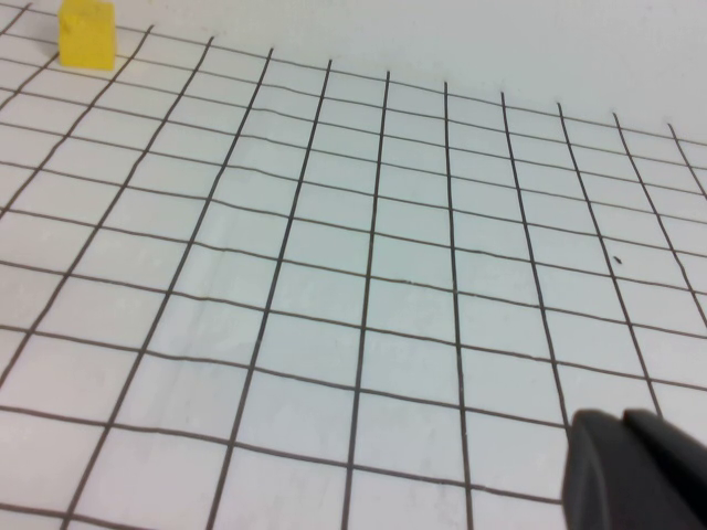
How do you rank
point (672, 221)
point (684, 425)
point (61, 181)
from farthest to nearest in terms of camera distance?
1. point (672, 221)
2. point (61, 181)
3. point (684, 425)

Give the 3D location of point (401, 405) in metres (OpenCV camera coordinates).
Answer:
(0.025, 0.058, 0.288)

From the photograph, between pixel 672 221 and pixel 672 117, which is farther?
pixel 672 117

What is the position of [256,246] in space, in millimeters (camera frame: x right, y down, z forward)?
(-46, -14, 349)

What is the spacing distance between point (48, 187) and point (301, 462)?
20.6 cm

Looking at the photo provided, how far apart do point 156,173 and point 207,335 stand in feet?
0.408

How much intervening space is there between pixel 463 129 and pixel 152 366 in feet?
0.954

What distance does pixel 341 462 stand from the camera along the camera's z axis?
0.862ft

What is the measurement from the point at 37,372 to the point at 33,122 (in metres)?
0.187

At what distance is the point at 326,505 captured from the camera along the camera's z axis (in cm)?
25.0

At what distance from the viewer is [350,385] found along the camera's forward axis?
0.291 m

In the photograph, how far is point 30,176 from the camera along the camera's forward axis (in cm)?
35.8

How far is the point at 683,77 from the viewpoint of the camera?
50.9 cm

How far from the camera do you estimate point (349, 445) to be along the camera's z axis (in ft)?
0.883

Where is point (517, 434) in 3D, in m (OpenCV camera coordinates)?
(0.074, 0.070, 0.288)

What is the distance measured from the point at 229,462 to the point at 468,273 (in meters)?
0.171

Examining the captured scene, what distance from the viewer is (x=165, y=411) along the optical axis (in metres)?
0.266

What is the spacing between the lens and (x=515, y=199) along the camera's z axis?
16.71 inches

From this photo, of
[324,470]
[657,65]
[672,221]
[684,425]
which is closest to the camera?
[324,470]

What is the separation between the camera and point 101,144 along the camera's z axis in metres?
0.389

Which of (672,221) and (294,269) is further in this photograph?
(672,221)

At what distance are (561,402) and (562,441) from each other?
0.022m

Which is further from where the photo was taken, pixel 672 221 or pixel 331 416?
pixel 672 221
